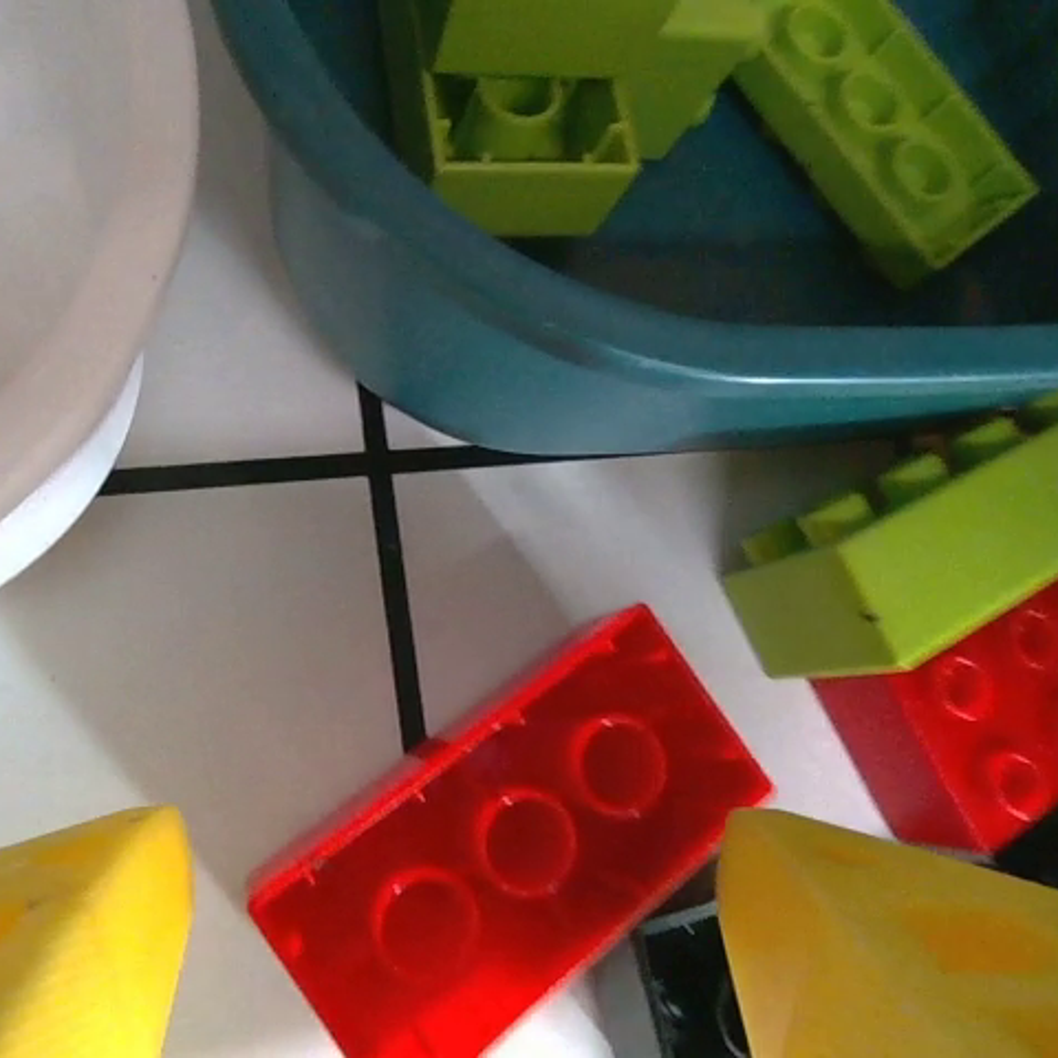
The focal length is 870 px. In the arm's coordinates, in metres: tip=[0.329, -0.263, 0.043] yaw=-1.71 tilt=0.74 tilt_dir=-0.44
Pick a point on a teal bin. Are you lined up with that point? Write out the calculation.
Teal bin: at (483, 320)
Spot straight below the gripper: (420, 838)
Gap right in the image ~ -0.004 m
Gap up in the image ~ 0.048 m
Image right, in the arm's axes = (cos(yaw), sin(yaw)) = (cos(-1.71), sin(-1.71)) = (-0.139, -0.990)
Image up, in the arm's axes = (-sin(yaw), cos(yaw)) = (0.990, -0.139)
Move = gap right * image right + gap up * image up = -0.004 * (-0.139, -0.990) + 0.048 * (0.990, -0.139) = (0.048, -0.003) m
Goal = tip + move = (0.329, -0.263) + (0.048, -0.003) = (0.377, -0.266) m
Length of the move = sqrt(0.048**2 + (-0.003)**2) = 0.048 m
Lined up (within 0.02 m)? 0.048 >= 0.02, so no
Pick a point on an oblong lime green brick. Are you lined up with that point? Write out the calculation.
Oblong lime green brick: at (959, 549)
Spot straight below the gripper: (420, 838)
Gap right in the image ~ 0.075 m
Gap up in the image ~ 0.038 m
Image right, in the arm's axes = (cos(yaw), sin(yaw)) = (cos(-1.71), sin(-1.71)) = (-0.139, -0.990)
Image up, in the arm's axes = (-sin(yaw), cos(yaw)) = (0.990, -0.139)
Move = gap right * image right + gap up * image up = 0.075 * (-0.139, -0.990) + 0.038 * (0.990, -0.139) = (0.027, -0.080) m
Goal = tip + move = (0.329, -0.263) + (0.027, -0.080) = (0.356, -0.343) m
Length of the move = sqrt(0.027**2 + (-0.080)**2) = 0.084 m
Lined up (within 0.02 m)? 0.084 >= 0.02, so no
